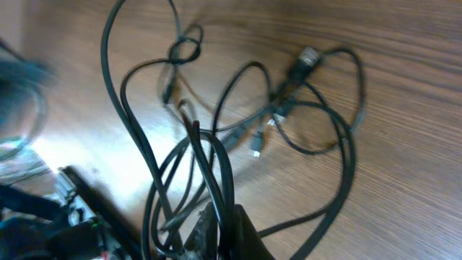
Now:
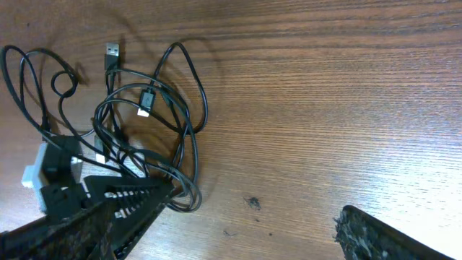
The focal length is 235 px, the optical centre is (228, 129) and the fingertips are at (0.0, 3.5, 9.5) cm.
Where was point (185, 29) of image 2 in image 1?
[409, 45]
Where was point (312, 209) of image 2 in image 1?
out of view
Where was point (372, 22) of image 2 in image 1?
out of view
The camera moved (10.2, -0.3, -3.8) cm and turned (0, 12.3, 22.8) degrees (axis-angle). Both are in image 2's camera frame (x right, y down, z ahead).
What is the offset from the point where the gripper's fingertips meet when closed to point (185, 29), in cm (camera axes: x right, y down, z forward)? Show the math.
In image 1: (409, 45)
Lens distortion: small
Corrected for the turn = (409, 45) rotated by (0, -12.3, -22.8) degrees = (301, 7)
Disparity in x = 301 - 185 = 116 px
Pixels from centre = 301 - 228 = 73 px
Depth = (focal length * move right - pixels from centre * move ahead) / disparity = (235 * 10.2 - 73 * (-3.8)) / 116 = (2397 - (-277.4)) / 116 = 2674.4 / 116 = 23.1 cm
Right of the camera = (x - centre x) * depth / focal length = (185 - 228) * 23.1 / 235 = -4.2 cm
Down from the camera = (y - centre y) * depth / focal length = (29 - 129) * 23.1 / 235 = -9.8 cm
From the fingertips = (right, down, depth) - fingertips = (-4.2, -9.8, 23.1) - (0.0, 3.5, 9.5) = (-4.2, -13.3, 13.6) cm
Between the fingers? no
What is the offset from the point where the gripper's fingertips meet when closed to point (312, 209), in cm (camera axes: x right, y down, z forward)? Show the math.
In image 1: out of view, so can't triangulate
Depth by eye ~ 22.7 cm
Right of the camera = (x - centre x) * depth / focal length = (312 - 228) * 22.7 / 235 = 8.1 cm
Down from the camera = (y - centre y) * depth / focal length = (209 - 129) * 22.7 / 235 = 7.7 cm
From the fingertips = (right, down, depth) - fingertips = (8.1, 7.7, 22.7) - (0.0, 3.5, 9.5) = (8.1, 4.2, 13.2) cm
Between the fingers? no
